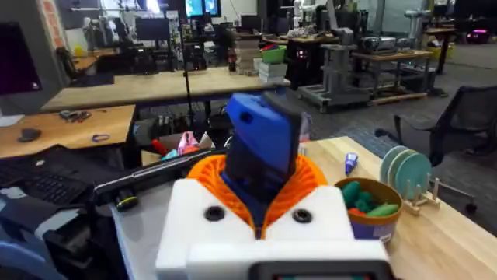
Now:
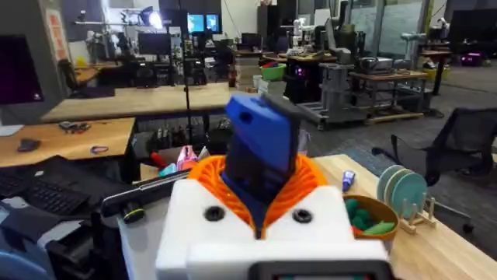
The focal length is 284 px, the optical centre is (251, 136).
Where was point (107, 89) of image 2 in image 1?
[106, 76]
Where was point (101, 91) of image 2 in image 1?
[100, 79]
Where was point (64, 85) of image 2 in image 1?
[63, 73]
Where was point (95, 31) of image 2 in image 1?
[92, 17]
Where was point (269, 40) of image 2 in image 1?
[268, 21]
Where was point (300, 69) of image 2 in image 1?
[301, 51]
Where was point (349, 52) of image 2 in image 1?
[351, 32]
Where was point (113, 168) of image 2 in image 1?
[115, 155]
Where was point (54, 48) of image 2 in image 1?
[51, 36]
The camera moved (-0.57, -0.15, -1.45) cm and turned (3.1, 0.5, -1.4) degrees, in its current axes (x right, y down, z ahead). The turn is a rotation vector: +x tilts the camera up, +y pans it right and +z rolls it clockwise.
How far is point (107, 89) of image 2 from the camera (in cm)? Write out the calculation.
Same point in image 1: (106, 76)
Lens distortion: small
Without the rotation = (106, 76) rotated by (-3.1, -0.5, 1.4) degrees = (106, 88)
Disparity in x = 106 - 107 = -1 px, too small to triangulate
Depth: about 275.4 cm
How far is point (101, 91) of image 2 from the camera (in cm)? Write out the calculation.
Same point in image 1: (100, 79)
Lens distortion: small
Without the rotation = (100, 79) rotated by (-3.1, -0.5, 1.4) degrees = (100, 91)
Disparity in x = 100 - 101 = -1 px, too small to triangulate
Depth: about 262.9 cm
